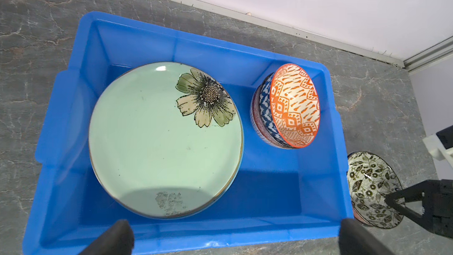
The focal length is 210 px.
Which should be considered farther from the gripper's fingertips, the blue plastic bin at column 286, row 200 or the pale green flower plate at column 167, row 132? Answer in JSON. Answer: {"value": "blue plastic bin"}
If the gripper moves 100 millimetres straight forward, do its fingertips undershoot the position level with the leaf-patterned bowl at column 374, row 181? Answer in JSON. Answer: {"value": true}
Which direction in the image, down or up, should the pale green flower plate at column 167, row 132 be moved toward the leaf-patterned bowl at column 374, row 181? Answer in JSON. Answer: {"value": "down"}
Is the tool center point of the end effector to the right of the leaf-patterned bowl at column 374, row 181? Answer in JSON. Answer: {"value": false}
